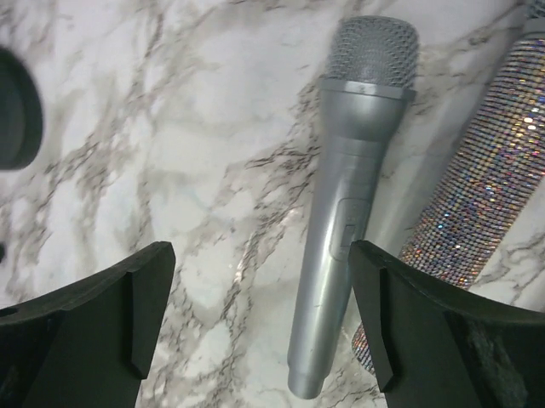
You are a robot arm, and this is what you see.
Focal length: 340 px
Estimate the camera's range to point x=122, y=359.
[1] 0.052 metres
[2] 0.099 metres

[2]

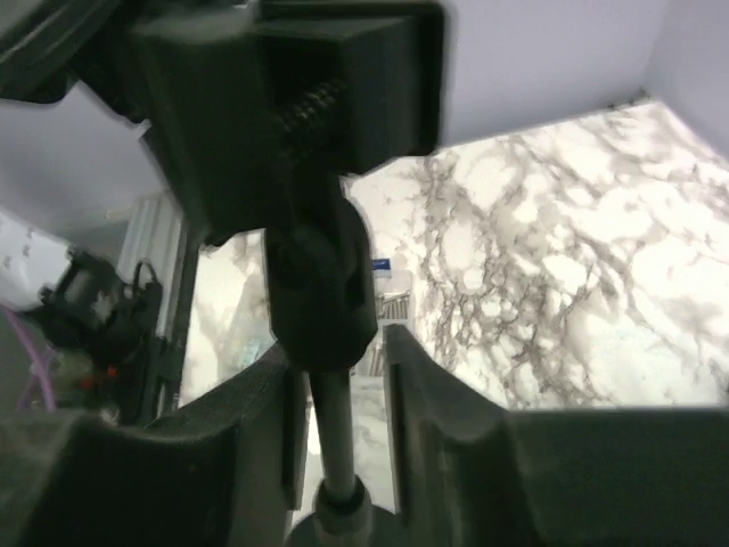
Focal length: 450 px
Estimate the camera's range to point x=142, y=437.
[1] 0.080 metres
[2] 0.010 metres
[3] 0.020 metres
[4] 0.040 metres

[4]

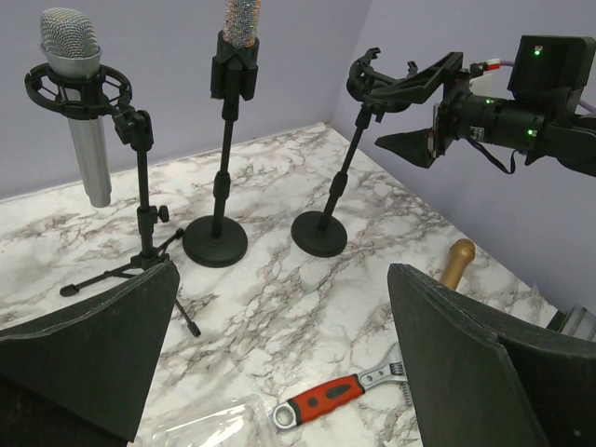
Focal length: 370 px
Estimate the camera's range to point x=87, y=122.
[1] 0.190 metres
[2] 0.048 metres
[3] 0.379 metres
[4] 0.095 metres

[3]

